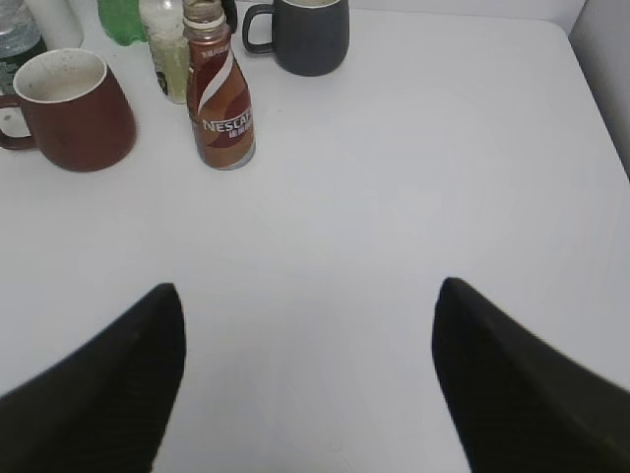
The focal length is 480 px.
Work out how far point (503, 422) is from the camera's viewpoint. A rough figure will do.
Approximately 0.08m.
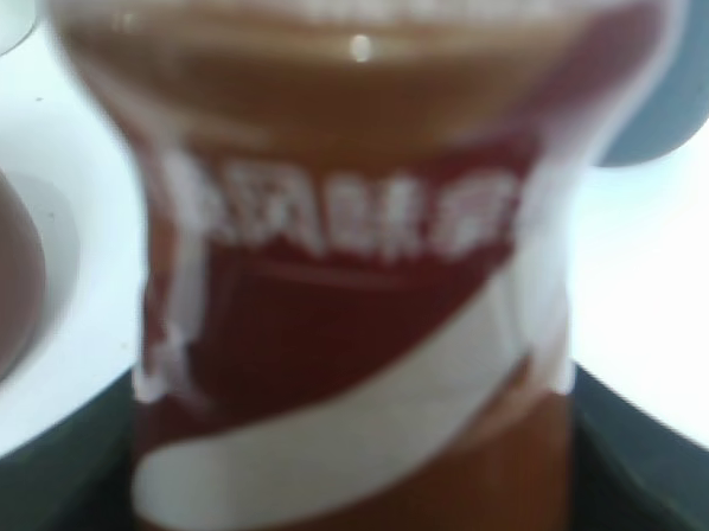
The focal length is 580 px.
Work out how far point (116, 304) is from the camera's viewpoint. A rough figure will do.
Approximately 0.18m.
